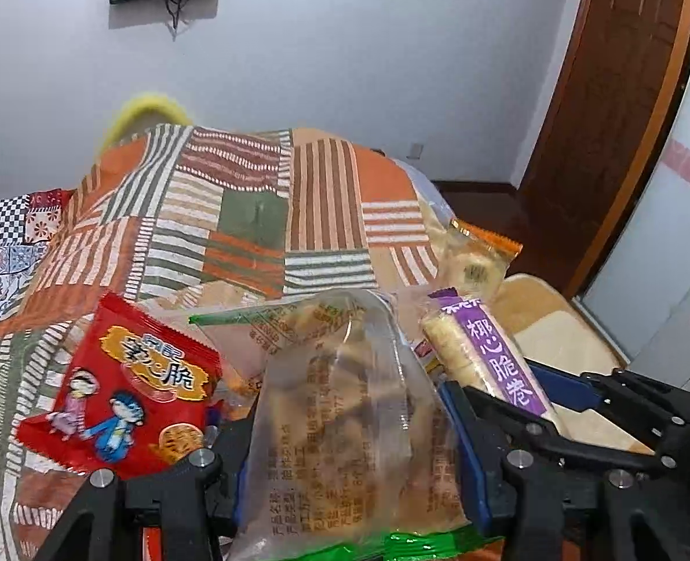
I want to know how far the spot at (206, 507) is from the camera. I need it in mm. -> Around 59 mm.
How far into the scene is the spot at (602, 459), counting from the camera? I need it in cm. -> Maybe 9 cm.
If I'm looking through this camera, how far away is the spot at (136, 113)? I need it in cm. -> Around 108 cm.
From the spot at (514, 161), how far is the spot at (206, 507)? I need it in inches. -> ~98 in
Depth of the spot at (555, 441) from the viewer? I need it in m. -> I'd estimate 0.11 m.
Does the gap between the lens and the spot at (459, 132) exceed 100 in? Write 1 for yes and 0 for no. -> 0
